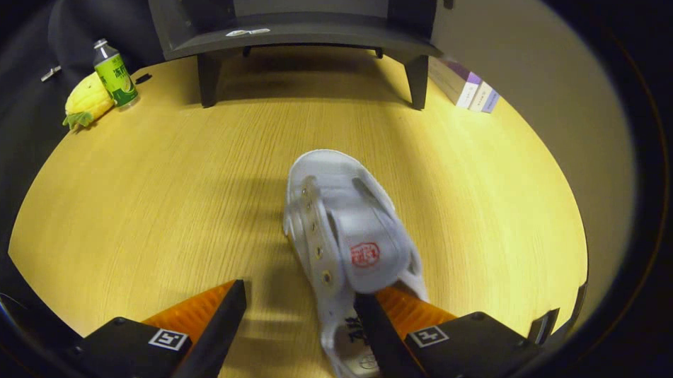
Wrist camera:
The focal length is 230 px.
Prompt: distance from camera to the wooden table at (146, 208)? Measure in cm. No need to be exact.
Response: Somewhere near 19cm.

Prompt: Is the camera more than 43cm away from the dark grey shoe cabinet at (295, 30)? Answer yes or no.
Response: No.

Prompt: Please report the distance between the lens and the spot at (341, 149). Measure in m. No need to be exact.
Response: 0.26m.

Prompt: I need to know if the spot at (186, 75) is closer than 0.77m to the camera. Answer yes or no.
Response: Yes.

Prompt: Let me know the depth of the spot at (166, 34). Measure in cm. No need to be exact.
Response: It's 16cm away.

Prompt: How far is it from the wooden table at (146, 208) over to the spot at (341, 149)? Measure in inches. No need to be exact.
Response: The distance is about 9in.

